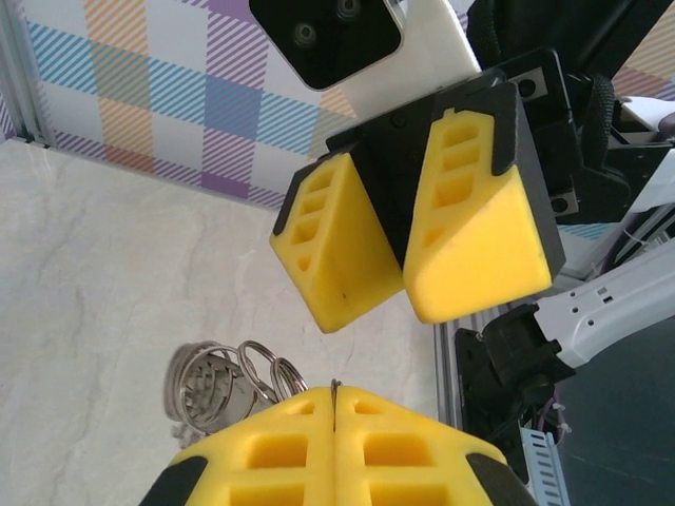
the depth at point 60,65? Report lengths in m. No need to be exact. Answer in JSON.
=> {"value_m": 0.64}
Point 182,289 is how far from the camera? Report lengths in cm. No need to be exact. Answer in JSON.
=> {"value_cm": 53}
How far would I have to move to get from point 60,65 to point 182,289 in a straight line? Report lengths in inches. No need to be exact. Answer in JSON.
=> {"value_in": 17}
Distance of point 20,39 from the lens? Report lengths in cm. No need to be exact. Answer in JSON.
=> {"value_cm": 61}
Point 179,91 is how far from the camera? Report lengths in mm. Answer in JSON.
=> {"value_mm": 641}
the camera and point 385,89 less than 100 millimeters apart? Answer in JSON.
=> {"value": false}
